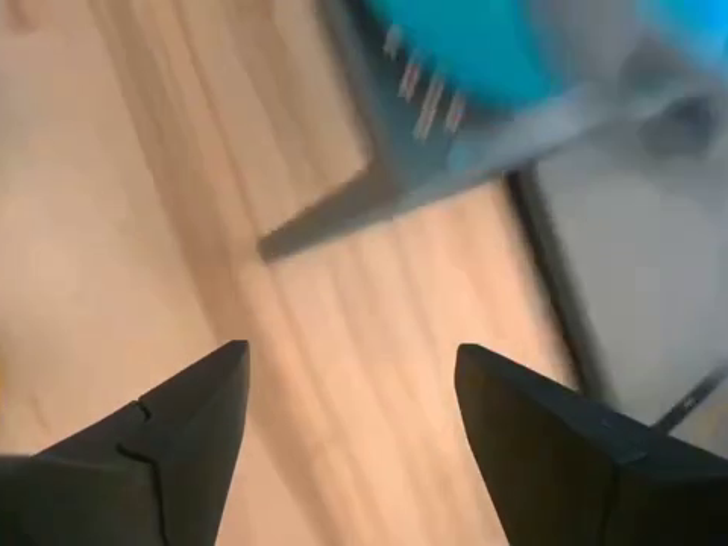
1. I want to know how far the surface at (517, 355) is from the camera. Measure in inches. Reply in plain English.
About 16.2 inches.
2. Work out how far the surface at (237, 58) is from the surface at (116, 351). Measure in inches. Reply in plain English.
About 7.7 inches apart.
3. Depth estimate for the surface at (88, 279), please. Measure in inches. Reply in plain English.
About 9.8 inches from the camera.
